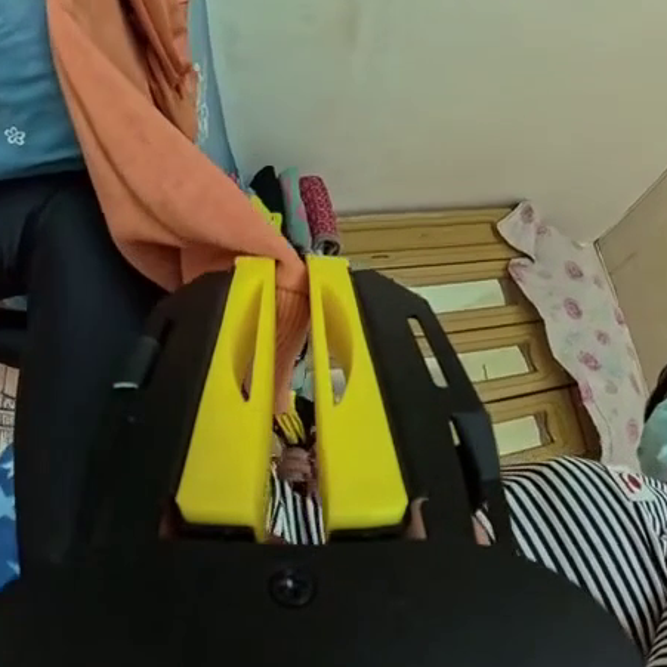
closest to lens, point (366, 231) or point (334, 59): point (334, 59)
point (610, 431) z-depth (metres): 1.8
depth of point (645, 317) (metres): 2.5
